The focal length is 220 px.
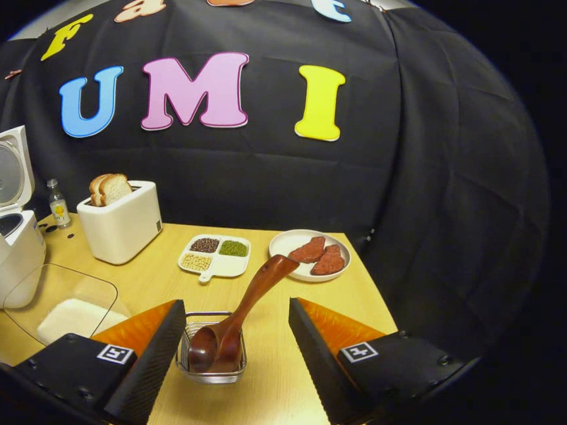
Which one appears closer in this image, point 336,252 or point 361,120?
point 336,252

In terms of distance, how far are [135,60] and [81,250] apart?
0.739m

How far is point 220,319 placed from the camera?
0.297 metres

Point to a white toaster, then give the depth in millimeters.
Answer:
(120, 227), 347 millimeters

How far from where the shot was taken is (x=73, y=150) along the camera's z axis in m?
0.470

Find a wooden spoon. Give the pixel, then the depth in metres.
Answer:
(242, 313), 0.192 metres

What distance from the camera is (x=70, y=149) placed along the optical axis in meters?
0.462

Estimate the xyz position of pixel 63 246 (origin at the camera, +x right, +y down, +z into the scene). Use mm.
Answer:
(-614, 120, 349)

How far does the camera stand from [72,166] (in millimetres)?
490

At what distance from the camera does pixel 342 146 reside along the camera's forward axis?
686 millimetres

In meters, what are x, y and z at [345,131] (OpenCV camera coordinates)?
(0.227, -0.309, 0.664)

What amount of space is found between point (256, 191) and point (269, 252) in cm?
27.3

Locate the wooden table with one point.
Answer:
[275, 375]

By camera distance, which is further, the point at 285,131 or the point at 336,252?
the point at 285,131

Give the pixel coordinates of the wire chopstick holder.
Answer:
(214, 377)

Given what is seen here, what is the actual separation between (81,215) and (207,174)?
413mm

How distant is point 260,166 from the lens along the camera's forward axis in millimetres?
662

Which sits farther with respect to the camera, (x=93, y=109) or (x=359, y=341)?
(x=93, y=109)

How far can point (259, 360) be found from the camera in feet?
0.761

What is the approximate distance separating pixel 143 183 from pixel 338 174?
0.618 metres

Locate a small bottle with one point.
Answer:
(58, 204)

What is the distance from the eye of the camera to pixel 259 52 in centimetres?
49.6
